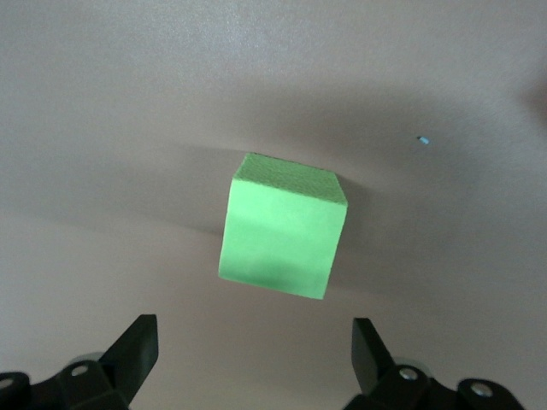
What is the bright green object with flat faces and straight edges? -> It is a green block.
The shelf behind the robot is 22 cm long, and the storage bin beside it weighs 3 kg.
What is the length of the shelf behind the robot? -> The shelf behind the robot is 22 cm long.
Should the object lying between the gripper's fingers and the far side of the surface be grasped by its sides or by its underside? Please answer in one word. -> Sides
Along the viewing direction, how far away is the green block @ (282,229) in metres? A rough figure will do. -> I'd say 0.17 m.
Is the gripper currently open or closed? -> The gripper is open.
Would you mind estimating how wide the green block @ (282,229) is in metres? A rough figure will do. -> I'd put it at 0.06 m.
